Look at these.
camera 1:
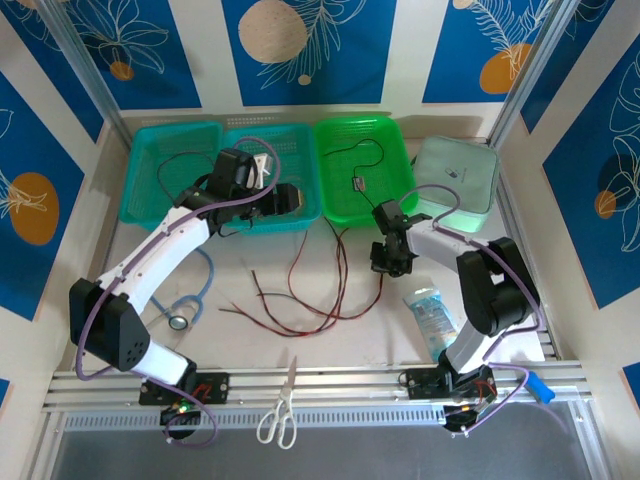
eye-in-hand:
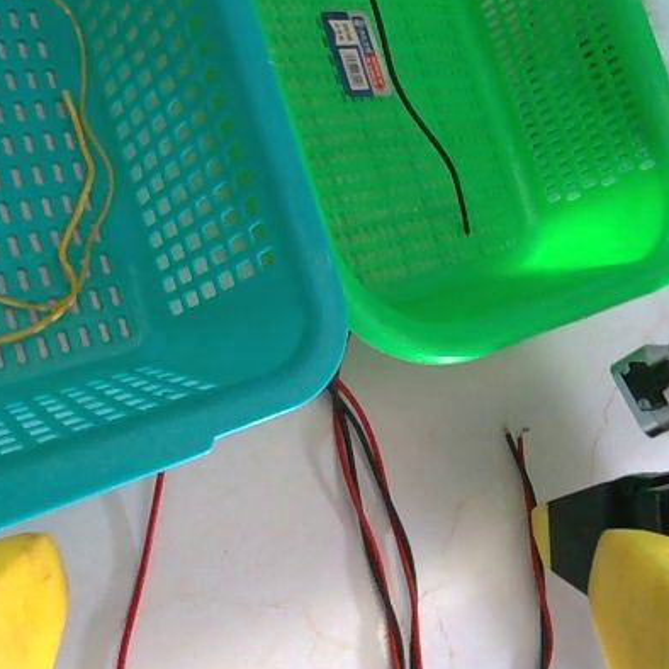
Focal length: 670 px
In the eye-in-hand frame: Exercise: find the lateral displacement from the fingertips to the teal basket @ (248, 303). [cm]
left: 2.9 cm
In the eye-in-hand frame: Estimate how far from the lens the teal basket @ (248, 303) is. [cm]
25.7 cm
